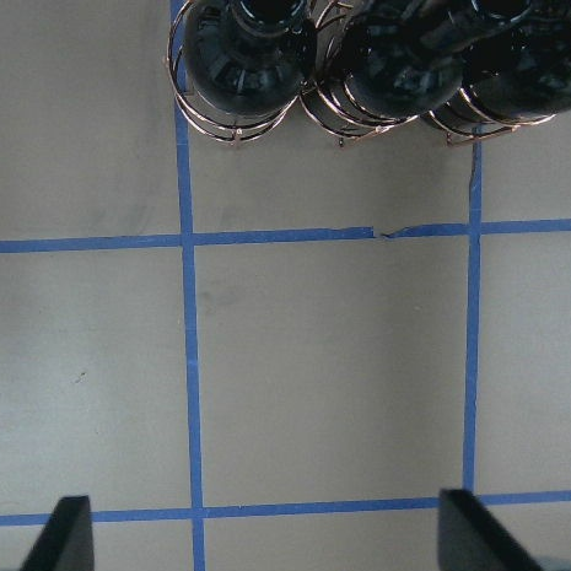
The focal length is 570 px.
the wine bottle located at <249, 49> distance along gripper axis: 114 millimeters
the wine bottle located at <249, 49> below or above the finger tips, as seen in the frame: Above
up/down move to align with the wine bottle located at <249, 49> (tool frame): Up: 161 millimeters
